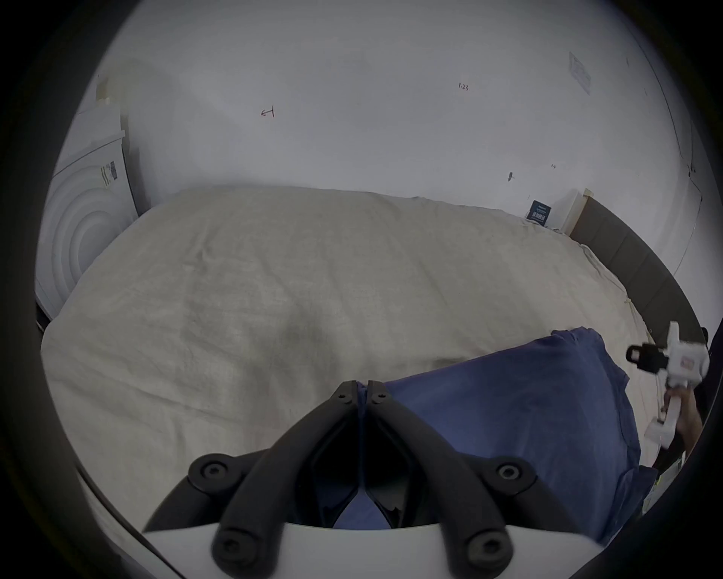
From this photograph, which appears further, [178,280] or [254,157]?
[254,157]

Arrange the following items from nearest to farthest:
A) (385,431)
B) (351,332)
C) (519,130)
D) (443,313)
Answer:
(385,431) < (351,332) < (443,313) < (519,130)

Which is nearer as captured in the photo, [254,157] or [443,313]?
[443,313]

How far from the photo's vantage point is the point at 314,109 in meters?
0.518

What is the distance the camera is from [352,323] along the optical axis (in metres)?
0.265

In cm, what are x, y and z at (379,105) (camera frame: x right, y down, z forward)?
(5.6, -60.3, 52.4)

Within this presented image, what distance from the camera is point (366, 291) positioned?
1.016 ft

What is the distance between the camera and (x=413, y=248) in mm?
421

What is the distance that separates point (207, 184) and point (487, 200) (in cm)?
116.5

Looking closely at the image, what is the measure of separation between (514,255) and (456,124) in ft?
1.679

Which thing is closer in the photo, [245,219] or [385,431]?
[385,431]

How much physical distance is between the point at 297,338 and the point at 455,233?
46.5 cm

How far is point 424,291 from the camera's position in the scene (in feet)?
1.079

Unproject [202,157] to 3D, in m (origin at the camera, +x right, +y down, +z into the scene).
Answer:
(-0.598, -0.498, 0.548)

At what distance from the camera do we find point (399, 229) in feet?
1.566

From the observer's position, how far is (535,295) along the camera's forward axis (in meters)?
0.369

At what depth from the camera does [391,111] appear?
54.1 centimetres

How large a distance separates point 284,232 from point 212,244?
0.149 m

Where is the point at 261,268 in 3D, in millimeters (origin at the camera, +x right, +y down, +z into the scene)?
(-161, -35, 317)

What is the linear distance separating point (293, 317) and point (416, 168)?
706 millimetres

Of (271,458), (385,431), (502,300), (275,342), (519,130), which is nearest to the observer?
(271,458)

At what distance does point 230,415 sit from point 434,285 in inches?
13.18

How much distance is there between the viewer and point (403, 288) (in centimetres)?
32.5
